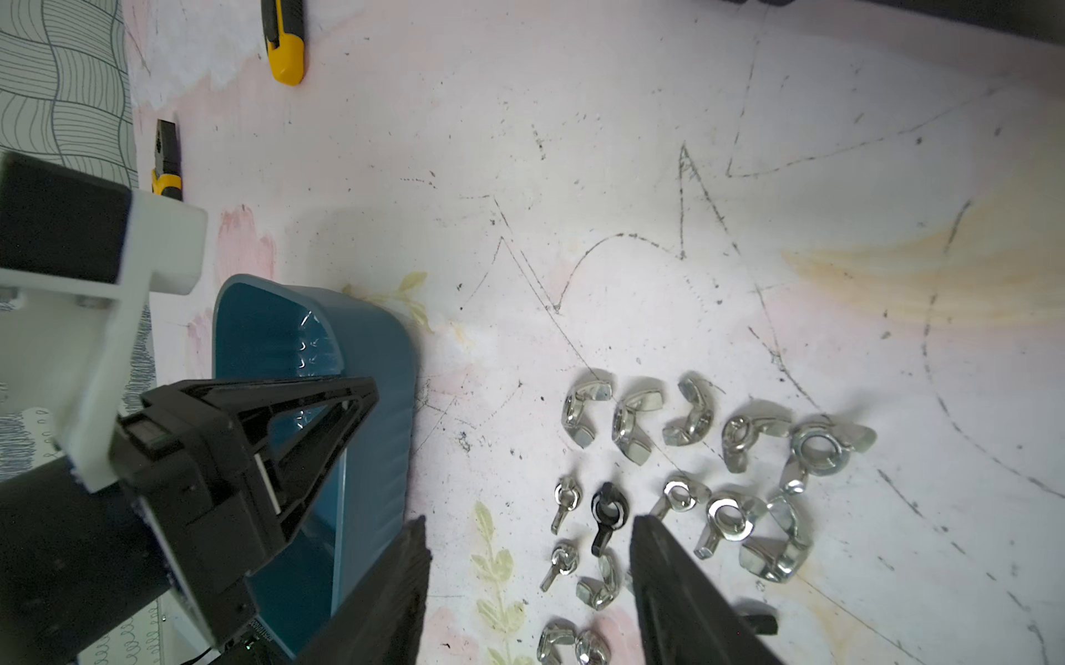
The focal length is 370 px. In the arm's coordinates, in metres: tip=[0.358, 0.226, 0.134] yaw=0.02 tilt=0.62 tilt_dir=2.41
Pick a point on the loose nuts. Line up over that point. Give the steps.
Loose nuts: pixel (673, 500)
Spot straight below the gripper: (624, 425)
Offset right in the image ≈ 0.021 m
Offset up in the image ≈ -0.038 m
Image right, in the arm's axes = (cos(yaw), sin(yaw)) = (cos(0.02), sin(0.02)) = (1.000, 0.020)
Image up, in the arm's axes = (-sin(yaw), cos(yaw)) = (-0.020, 1.000)
Move = offset right × image right + offset up × image up = 0.021 × (1.000, 0.020) + (-0.038) × (-0.020, 1.000) = (0.022, -0.038) m
Goal = tip + move = (0.358, 0.226) + (0.022, -0.038) = (0.380, 0.188) m
Length of the move = √(0.022² + (-0.038)²) = 0.044 m
Lined up to begin with (within 0.02 m)? 0.044 ≥ 0.02, so no
